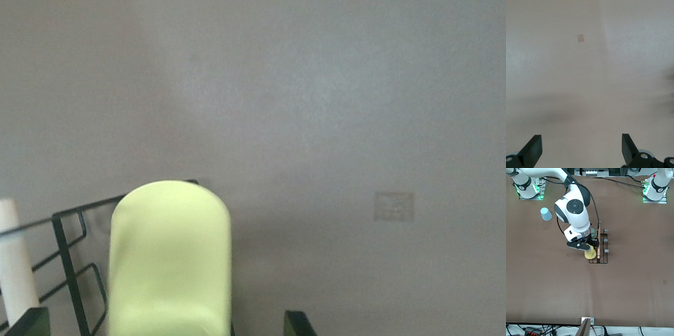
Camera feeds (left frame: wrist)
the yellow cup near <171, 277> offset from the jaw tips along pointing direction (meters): 0.020
